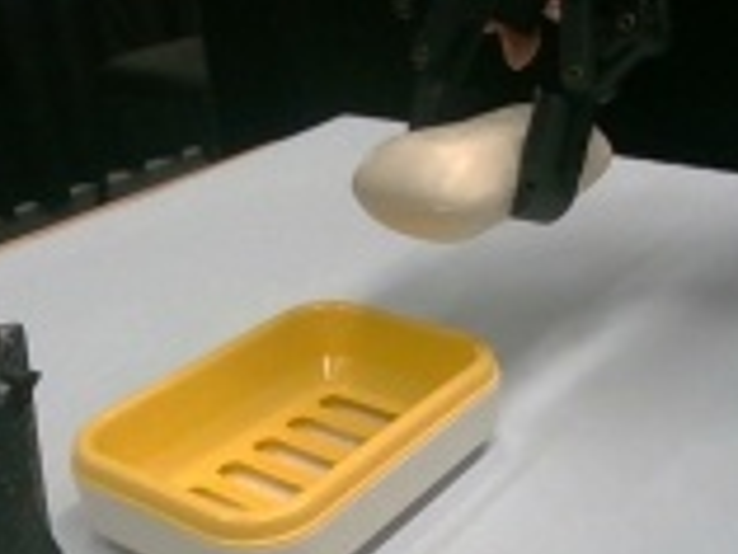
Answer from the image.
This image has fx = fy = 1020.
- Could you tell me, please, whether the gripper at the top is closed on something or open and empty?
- Closed on a pale object
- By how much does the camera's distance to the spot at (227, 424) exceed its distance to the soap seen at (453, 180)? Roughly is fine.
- 6 cm
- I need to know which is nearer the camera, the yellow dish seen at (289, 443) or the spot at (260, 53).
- the yellow dish seen at (289, 443)
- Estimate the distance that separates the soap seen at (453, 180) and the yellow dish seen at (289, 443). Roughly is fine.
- 11 cm
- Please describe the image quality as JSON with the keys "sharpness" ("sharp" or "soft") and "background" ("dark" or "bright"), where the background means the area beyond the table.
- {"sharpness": "soft", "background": "dark"}
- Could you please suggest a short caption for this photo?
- Pale object held above a yellow dish
